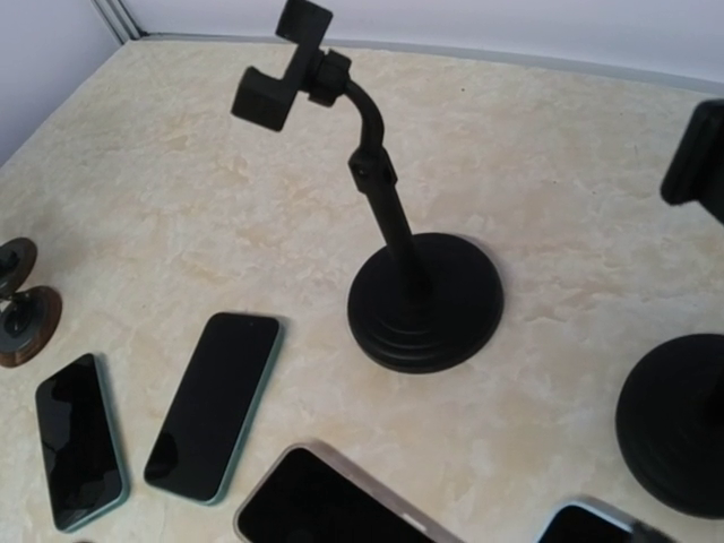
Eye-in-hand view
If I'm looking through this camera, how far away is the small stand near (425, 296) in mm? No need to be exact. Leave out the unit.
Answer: 398
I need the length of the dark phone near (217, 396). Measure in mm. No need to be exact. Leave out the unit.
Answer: 143
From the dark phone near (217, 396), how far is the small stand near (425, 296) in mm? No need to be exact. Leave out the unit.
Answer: 168
